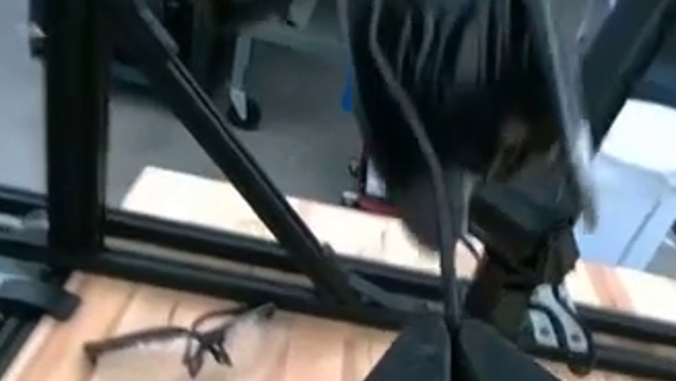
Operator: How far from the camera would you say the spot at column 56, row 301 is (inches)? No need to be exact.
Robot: 20in.
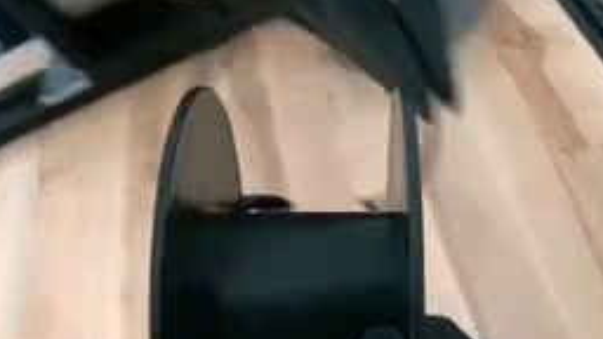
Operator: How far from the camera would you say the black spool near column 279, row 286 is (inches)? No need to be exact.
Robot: 5in.
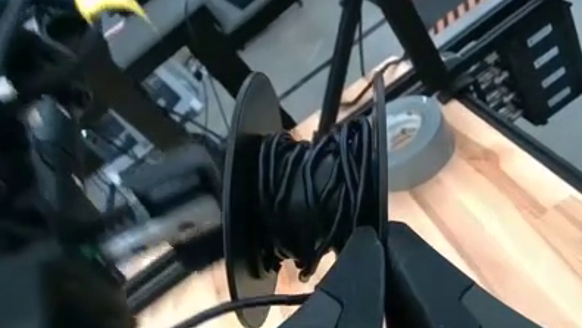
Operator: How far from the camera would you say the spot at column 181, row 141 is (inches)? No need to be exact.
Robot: 27in.
